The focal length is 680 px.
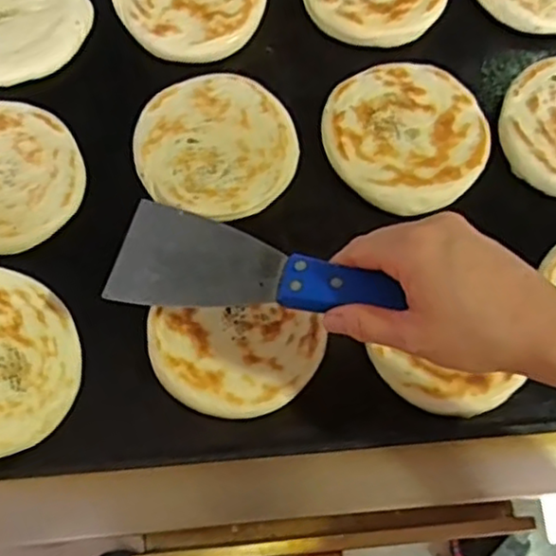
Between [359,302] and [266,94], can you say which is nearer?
[359,302]

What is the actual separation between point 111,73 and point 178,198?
13.9cm

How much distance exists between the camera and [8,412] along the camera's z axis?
0.445 m

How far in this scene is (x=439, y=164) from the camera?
0.556 meters

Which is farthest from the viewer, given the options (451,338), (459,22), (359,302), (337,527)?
(459,22)

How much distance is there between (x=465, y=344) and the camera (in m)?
0.348

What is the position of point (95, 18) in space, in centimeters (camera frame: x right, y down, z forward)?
(-15.8, -21.8, 60.0)

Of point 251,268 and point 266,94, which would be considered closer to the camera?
point 251,268

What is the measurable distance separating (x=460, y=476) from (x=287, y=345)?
0.857ft

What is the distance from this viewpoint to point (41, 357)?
1.514ft

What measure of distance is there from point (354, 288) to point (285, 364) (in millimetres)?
117

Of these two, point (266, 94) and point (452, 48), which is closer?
point (266, 94)

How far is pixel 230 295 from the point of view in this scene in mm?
407

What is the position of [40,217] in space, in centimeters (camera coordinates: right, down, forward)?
(-18.5, -4.5, 52.1)

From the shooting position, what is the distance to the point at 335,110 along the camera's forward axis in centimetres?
56.8

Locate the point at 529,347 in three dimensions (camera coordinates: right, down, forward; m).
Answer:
(0.120, 0.035, 0.333)

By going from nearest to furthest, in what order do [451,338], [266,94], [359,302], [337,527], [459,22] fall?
[451,338], [359,302], [337,527], [266,94], [459,22]

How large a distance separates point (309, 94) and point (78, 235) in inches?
9.01

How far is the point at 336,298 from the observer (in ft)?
1.287

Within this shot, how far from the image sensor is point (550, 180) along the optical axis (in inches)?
22.39

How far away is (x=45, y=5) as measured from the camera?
588 mm

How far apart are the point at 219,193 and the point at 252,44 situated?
0.525 feet

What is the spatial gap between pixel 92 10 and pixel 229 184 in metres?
0.208
